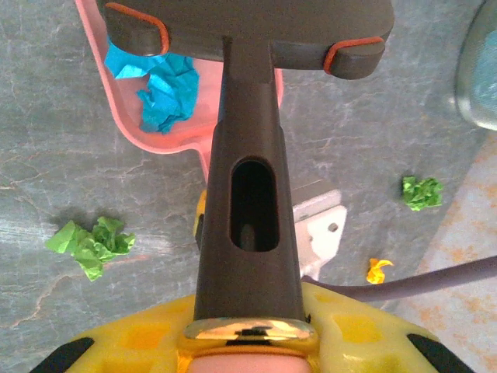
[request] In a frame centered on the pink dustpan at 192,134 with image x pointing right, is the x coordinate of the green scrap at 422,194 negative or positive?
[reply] positive
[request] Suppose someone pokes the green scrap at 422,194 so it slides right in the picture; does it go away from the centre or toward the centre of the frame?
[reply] away from the centre
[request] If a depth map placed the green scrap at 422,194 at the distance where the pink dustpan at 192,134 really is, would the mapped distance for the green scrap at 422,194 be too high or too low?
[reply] too low
